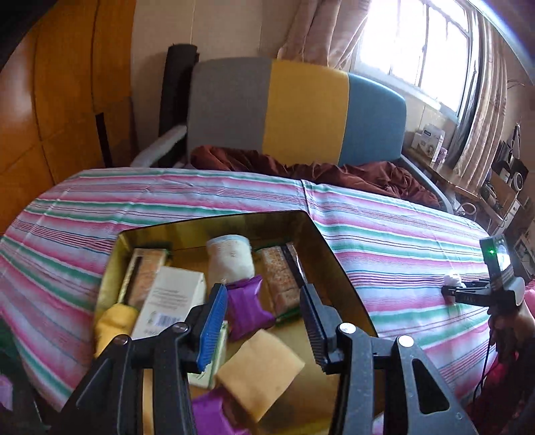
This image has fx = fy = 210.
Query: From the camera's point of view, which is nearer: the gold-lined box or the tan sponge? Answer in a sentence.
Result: The tan sponge is in front.
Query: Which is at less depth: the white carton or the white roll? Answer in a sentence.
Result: The white carton is nearer.
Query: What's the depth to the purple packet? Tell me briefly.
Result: About 19.7 centimeters.
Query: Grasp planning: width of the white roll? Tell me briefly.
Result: About 5.3 centimeters across.
